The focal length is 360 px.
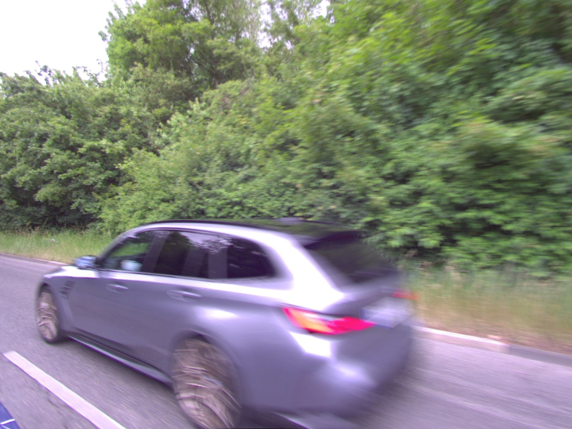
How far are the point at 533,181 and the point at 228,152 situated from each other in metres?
6.18

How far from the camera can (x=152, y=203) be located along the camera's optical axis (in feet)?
32.0

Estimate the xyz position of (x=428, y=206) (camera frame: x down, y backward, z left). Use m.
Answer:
(-0.13, -5.55, -2.13)

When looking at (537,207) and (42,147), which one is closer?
(537,207)

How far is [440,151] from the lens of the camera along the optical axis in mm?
5751

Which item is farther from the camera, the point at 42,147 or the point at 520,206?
the point at 42,147

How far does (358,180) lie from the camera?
236 inches

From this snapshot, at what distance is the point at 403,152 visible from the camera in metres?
5.92

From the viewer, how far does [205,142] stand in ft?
29.9

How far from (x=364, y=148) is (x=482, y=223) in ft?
8.19

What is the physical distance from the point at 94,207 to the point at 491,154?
531 inches

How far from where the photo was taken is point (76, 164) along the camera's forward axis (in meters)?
13.0

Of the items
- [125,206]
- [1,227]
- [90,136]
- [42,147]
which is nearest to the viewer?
[125,206]

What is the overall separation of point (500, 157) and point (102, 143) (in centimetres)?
1264

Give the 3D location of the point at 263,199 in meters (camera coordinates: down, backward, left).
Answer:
(-0.33, -7.82, 0.50)

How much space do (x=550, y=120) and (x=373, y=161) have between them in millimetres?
2377

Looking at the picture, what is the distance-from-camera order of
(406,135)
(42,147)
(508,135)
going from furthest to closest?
(42,147) → (406,135) → (508,135)

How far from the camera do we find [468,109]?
4721 mm

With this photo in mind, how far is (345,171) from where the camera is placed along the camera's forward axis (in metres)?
6.65

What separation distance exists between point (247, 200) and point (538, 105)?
5.16 metres

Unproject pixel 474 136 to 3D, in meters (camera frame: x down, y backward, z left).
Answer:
(-1.02, -4.98, -2.52)

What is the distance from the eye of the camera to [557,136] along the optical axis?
14.2 ft
